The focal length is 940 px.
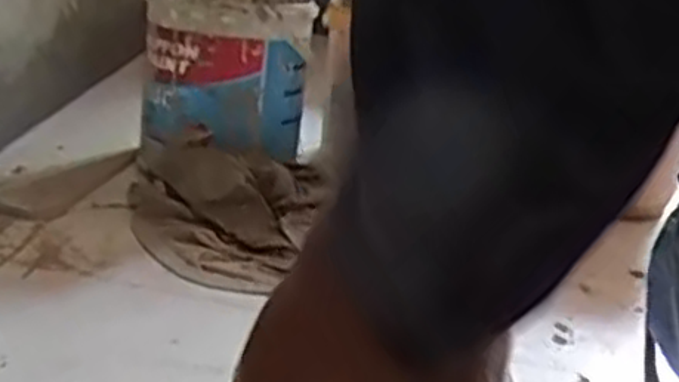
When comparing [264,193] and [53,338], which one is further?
[264,193]

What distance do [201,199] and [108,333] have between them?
0.222 meters

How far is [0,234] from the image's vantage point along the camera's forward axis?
32.79 inches

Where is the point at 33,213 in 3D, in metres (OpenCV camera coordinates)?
(-0.298, 0.022, 0.894)

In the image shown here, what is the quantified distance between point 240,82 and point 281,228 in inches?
6.70

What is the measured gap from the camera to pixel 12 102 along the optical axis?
3.542 feet

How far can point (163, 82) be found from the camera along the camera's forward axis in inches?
38.84

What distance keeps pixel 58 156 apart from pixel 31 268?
1.014 ft

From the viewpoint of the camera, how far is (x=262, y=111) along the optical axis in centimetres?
97.2

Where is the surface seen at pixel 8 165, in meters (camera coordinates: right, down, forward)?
(-0.360, -0.028, 0.995)

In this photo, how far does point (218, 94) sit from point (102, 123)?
38.5 centimetres

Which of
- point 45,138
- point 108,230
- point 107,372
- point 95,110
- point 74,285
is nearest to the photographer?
point 107,372

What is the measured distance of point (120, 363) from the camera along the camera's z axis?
2.189 ft

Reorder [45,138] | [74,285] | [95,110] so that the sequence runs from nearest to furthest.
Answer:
[74,285], [45,138], [95,110]

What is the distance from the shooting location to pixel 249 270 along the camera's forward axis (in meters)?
0.828

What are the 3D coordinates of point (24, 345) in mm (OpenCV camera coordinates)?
(-229, 112, 668)

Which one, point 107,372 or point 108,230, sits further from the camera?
point 108,230

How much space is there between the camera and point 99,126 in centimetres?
127.7

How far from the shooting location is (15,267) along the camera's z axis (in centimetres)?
78.9

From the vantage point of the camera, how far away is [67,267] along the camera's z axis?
801 mm

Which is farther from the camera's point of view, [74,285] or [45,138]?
[45,138]

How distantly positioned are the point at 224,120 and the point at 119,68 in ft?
1.709

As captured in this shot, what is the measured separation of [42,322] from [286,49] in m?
0.404
